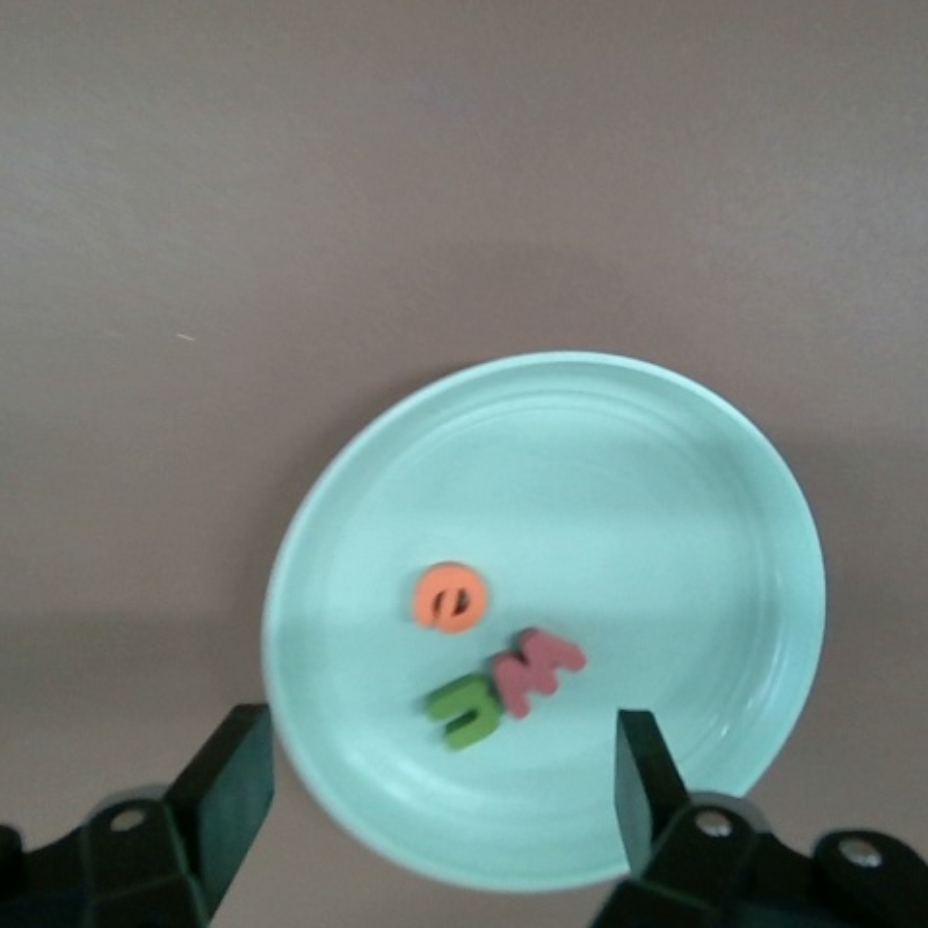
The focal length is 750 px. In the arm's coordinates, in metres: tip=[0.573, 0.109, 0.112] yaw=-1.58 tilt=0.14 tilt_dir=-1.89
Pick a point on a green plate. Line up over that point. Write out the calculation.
Green plate: pixel (727, 484)
Going straight down, the gripper lands at: (426, 589)
Error right in the picture ≈ 0.109 m
Error up in the picture ≈ 0.036 m
Picture right, in the arm's axes = (cos(yaw), sin(yaw)) = (cos(-1.58), sin(-1.58)) = (-0.009, -1.000)
Picture up, in the arm's axes = (-sin(yaw), cos(yaw)) = (1.000, -0.009)
Move = error right · picture right + error up · picture up = 0.109 · (-0.009, -1.000) + 0.036 · (1.000, -0.009) = (0.035, -0.109) m
Goal = tip + move = (0.573, 0.109) + (0.035, -0.109) = (0.608, 0.000) m
Distance to move = √(0.035² + (-0.109)²) = 0.114 m
Lined up to begin with (within 0.02 m)? 0.114 ≥ 0.02, so no
